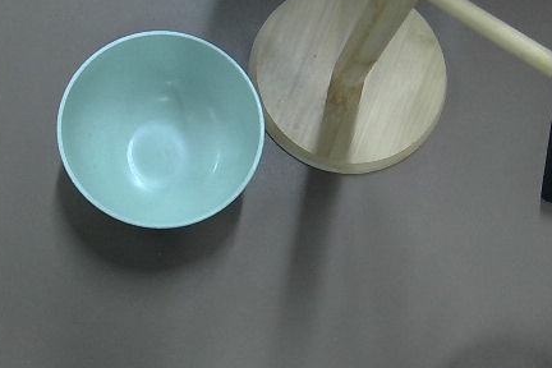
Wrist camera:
**Which way across the photo must the pale green bowl near (161, 127) be dragged so that it reaches the wooden stand near (349, 73)? Answer right or left.**
right

**If the fingers spread to 7 centimetres, is the pale green bowl near (161, 127) narrow enough for them?**
Nope.

